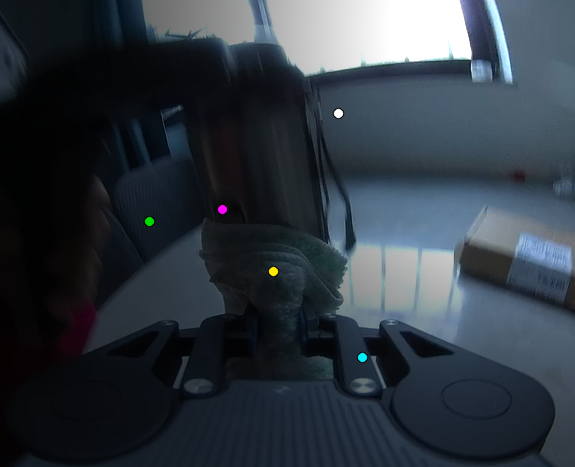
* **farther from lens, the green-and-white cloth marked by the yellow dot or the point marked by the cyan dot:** green-and-white cloth marked by the yellow dot
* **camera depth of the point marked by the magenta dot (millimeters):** 116
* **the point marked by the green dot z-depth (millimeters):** 860
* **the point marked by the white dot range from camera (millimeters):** 679
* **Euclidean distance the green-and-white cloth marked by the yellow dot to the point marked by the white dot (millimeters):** 673
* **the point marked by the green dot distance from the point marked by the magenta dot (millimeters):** 860
